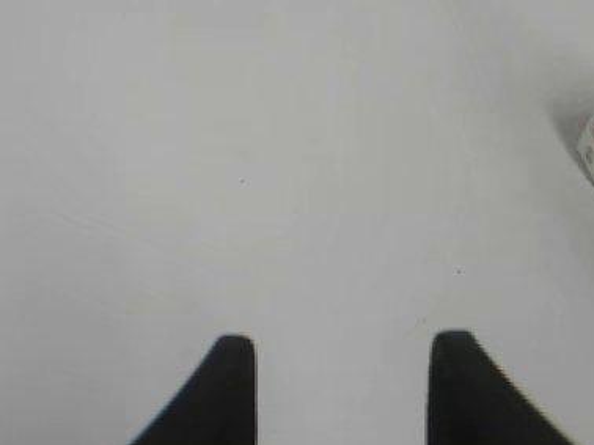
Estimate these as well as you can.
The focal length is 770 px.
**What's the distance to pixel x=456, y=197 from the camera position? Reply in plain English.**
38.5 cm or so.

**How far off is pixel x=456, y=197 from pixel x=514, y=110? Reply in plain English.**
Around 7.7 cm, point to point.

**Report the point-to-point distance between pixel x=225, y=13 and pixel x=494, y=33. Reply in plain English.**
Looks like 16.9 cm.

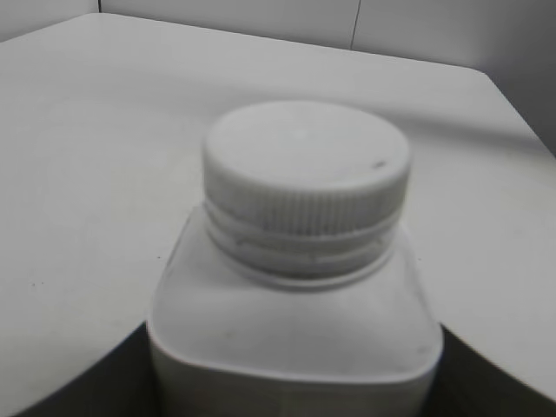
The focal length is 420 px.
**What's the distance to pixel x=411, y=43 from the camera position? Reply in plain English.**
52.4 cm or so.

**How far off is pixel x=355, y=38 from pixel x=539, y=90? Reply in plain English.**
Around 23.0 cm, point to point.

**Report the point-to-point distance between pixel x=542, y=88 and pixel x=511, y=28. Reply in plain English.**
Looks like 8.3 cm.

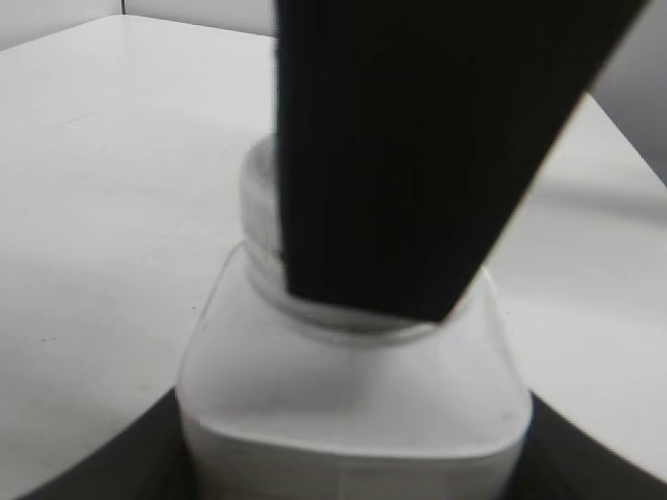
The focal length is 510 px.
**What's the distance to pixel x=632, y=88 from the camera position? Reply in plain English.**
51.6 cm or so.

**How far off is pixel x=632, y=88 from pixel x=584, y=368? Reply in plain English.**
Around 41.8 cm, point to point.

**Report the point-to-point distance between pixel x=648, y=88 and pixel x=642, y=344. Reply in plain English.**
Looks like 39.2 cm.

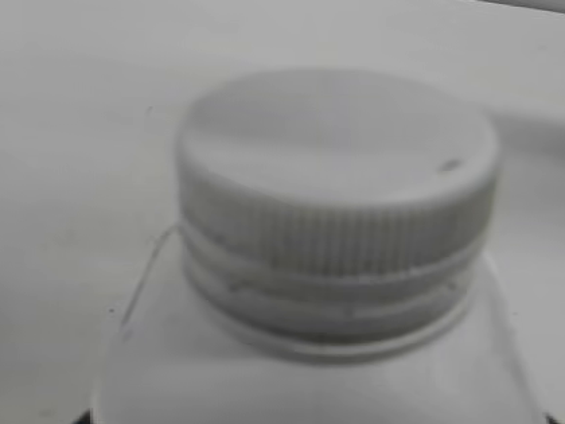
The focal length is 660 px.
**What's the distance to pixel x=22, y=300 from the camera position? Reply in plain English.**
21.1 cm or so.

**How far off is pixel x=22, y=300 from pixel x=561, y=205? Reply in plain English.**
Around 21.7 cm, point to point.

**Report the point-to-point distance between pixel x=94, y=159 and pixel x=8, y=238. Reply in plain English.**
Looks like 5.8 cm.

